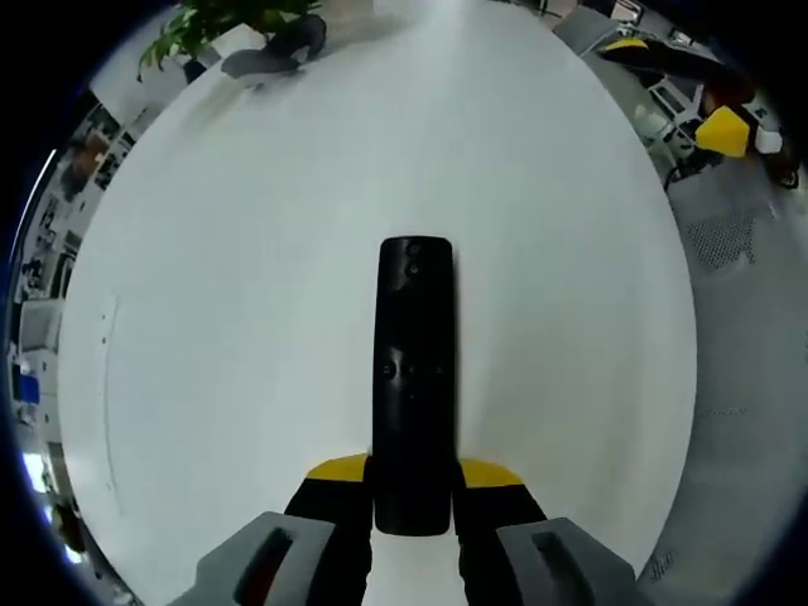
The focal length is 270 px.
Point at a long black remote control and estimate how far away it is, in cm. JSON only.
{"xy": [413, 457], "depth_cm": 10.3}
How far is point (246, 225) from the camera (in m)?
0.157
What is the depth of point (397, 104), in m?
0.179
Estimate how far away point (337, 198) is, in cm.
15.7
